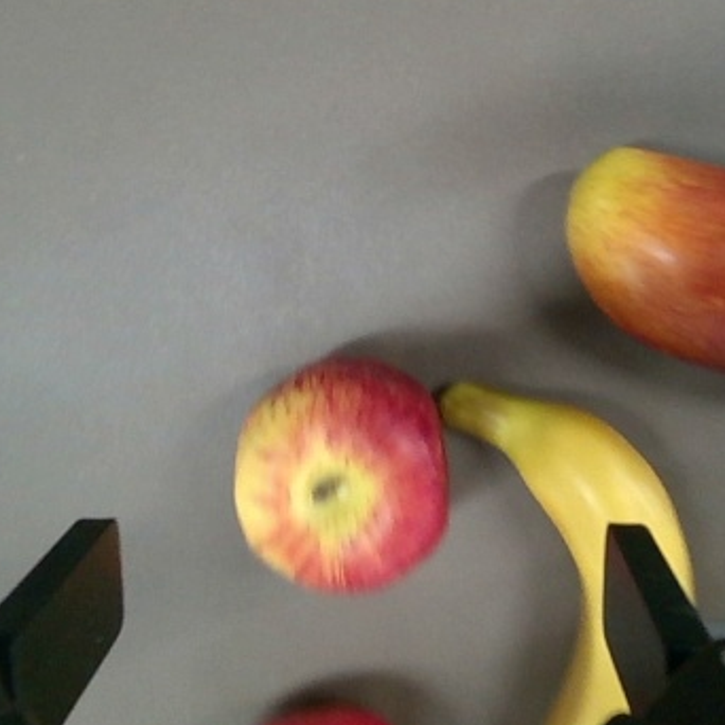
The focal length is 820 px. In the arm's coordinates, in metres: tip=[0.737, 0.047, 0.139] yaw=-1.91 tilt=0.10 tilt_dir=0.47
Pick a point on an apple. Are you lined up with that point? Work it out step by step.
Apple: pixel (344, 471)
Going straight down, the gripper lands at: (397, 462)
Gap right in the picture: about -0.016 m
Gap up in the picture: about -0.003 m
Picture right, in the arm's axes = (cos(yaw), sin(yaw)) = (cos(-1.91), sin(-1.91)) = (-0.333, -0.943)
Picture up, in the arm's axes = (-sin(yaw), cos(yaw)) = (0.943, -0.333)
Move = gap right * picture right + gap up * picture up = -0.016 * (-0.333, -0.943) + (-0.003) * (0.943, -0.333) = (0.002, 0.016) m
New position = tip + move = (0.737, 0.047) + (0.002, 0.016) = (0.739, 0.063) m
Distance to move = sqrt(0.002^2 + 0.016^2) = 0.016 m
Lined up (within 0.02 m)? 0.016 < 0.02, so yes
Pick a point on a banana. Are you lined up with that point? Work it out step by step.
Banana: pixel (592, 482)
Going straight down, the gripper lands at: (397, 462)
Gap right in the picture: about 0.061 m
Gap up in the picture: about -0.014 m
Picture right, in the arm's axes = (cos(yaw), sin(yaw)) = (cos(-1.91), sin(-1.91)) = (-0.333, -0.943)
Picture up, in the arm's axes = (-sin(yaw), cos(yaw)) = (0.943, -0.333)
Move = gap right * picture right + gap up * picture up = 0.061 * (-0.333, -0.943) + (-0.014) * (0.943, -0.333) = (-0.034, -0.053) m
New position = tip + move = (0.737, 0.047) + (-0.034, -0.053) = (0.703, -0.006) m
Distance to move = sqrt((-0.034)^2 + (-0.053)^2) = 0.063 m
Lined up (within 0.02 m)? 0.063 >= 0.02, so no
